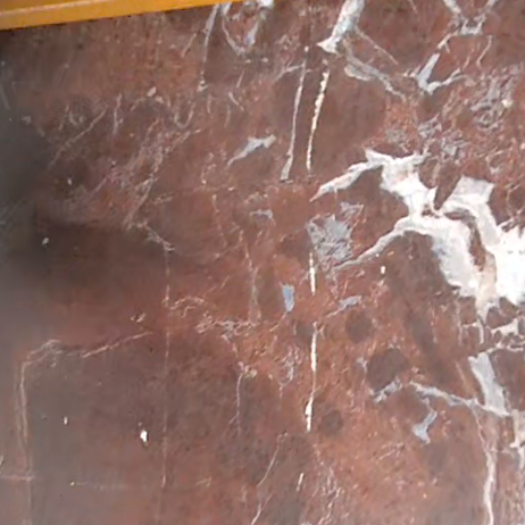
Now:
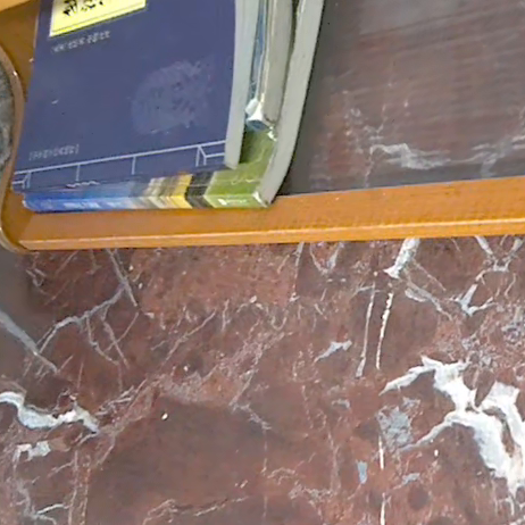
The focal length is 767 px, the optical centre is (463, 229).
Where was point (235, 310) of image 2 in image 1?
[130, 107]
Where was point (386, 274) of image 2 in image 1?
[321, 48]
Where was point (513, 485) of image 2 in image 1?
[483, 306]
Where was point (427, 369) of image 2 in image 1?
[373, 166]
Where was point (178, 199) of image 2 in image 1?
out of view
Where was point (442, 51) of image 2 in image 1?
out of view
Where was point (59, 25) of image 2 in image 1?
out of view
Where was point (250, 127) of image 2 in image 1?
out of view
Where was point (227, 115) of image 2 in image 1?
out of view
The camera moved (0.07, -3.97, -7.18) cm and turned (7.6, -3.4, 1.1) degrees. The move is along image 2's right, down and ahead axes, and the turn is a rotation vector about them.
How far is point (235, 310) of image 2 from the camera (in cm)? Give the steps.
Same point in image 1: (130, 107)
Lens distortion: small, but non-square pixels can throw off triangulation
Depth ≈ 38.5 cm
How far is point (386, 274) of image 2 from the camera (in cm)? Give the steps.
Same point in image 1: (321, 48)
Lens distortion: small, but non-square pixels can throw off triangulation
Depth ≈ 34.0 cm
